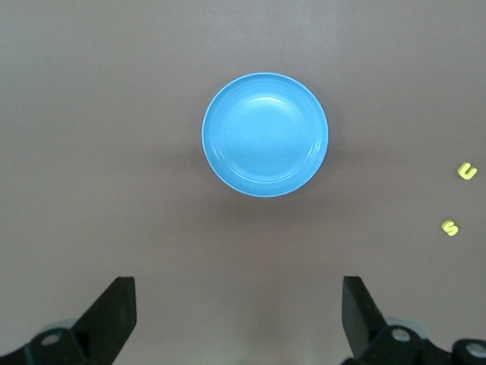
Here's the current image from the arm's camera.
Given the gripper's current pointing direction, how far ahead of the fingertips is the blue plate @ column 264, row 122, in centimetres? 40.8 centimetres.
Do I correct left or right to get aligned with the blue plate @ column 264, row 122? Right.
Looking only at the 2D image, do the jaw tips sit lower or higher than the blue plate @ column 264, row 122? Lower.
